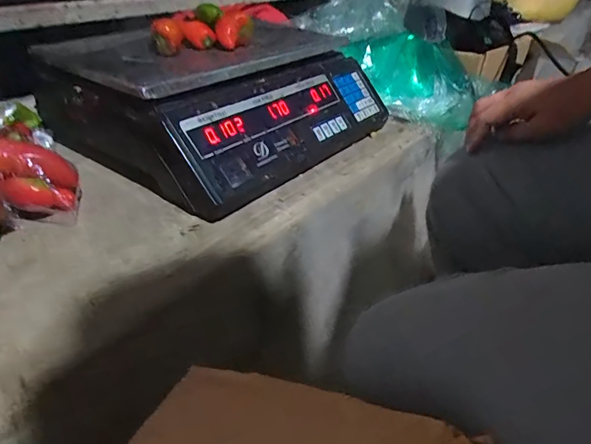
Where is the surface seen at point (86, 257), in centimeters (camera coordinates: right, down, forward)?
(-17.2, 2.9, 35.5)

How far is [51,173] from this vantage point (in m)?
0.390

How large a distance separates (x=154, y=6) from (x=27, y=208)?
1.299ft

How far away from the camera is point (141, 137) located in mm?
412

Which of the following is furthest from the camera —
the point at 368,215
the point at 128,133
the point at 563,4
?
the point at 563,4

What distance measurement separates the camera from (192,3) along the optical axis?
711mm

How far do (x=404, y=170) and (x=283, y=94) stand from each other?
21.6 centimetres

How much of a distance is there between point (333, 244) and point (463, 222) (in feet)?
0.473

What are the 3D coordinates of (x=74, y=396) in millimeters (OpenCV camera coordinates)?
(-176, 139, 343)

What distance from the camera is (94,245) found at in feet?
1.203

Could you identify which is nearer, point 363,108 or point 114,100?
point 114,100

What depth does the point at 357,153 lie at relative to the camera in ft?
1.782

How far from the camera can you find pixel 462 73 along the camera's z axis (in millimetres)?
705

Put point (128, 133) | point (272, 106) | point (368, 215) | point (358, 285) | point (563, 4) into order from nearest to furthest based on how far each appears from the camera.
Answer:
point (128, 133), point (272, 106), point (368, 215), point (358, 285), point (563, 4)

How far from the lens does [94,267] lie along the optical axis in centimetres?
34.5

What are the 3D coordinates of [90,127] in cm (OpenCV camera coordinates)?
(-21.8, -10.1, 45.8)

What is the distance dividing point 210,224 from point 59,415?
7.63 inches

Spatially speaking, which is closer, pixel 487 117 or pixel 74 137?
pixel 487 117

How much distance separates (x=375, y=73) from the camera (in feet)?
2.166

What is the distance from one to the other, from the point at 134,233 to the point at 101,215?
0.046 metres

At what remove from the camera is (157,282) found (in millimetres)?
333

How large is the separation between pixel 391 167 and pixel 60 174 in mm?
372

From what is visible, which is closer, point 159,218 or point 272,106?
point 159,218
